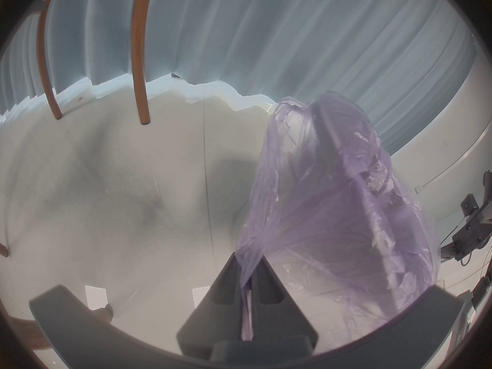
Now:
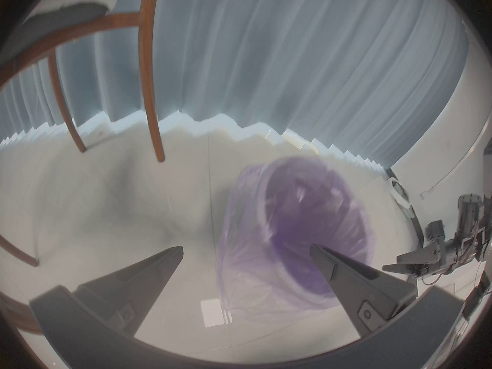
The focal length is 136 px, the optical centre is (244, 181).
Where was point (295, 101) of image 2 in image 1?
[303, 73]
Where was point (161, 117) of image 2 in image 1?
[149, 78]
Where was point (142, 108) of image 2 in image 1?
[129, 70]
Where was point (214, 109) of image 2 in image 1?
[211, 74]
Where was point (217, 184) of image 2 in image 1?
[214, 153]
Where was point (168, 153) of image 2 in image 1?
[154, 116]
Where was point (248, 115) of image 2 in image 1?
[250, 84]
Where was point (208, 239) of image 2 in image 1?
[203, 220]
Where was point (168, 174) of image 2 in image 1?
[154, 139]
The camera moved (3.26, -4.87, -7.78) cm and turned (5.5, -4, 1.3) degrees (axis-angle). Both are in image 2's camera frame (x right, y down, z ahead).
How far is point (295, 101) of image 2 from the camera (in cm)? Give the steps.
Same point in image 1: (303, 73)
Lens distortion: too large to triangulate
Depth ≈ 55.1 cm
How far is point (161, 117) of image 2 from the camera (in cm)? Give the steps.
Same point in image 1: (149, 78)
Lens distortion: too large to triangulate
Depth ≈ 47.8 cm
